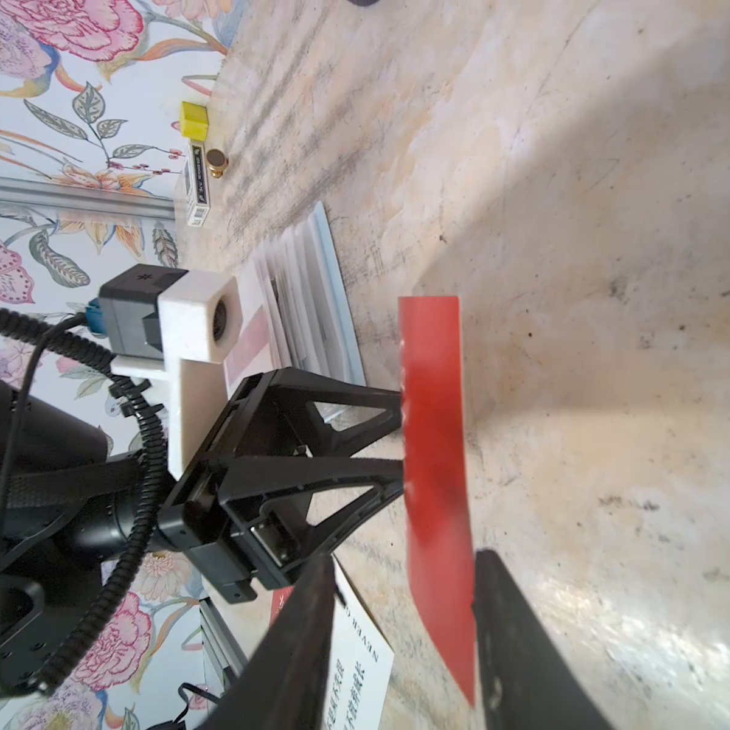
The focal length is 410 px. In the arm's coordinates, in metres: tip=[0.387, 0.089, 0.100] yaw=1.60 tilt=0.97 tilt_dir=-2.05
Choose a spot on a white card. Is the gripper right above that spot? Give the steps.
White card: pixel (357, 673)
Spot straight below the gripper: (597, 491)
Gap right in the picture ≈ -0.174 m
Gap up in the picture ≈ -0.181 m
Picture right, in the arm's axes = (cos(yaw), sin(yaw)) = (cos(1.60), sin(1.60)) = (-0.029, 1.000)
Picture up, in the arm's axes = (-sin(yaw), cos(yaw)) = (-1.000, -0.029)
Move = gap right × picture right + gap up × picture up = -0.174 × (-0.029, 1.000) + (-0.181) × (-1.000, -0.029) = (0.186, -0.169) m
Target = tip + move = (0.387, 0.089) + (0.186, -0.169) = (0.573, -0.080) m
Distance to move = √(0.186² + (-0.169)²) = 0.251 m
Lined up (within 0.02 m)? 0.251 ≥ 0.02, so no
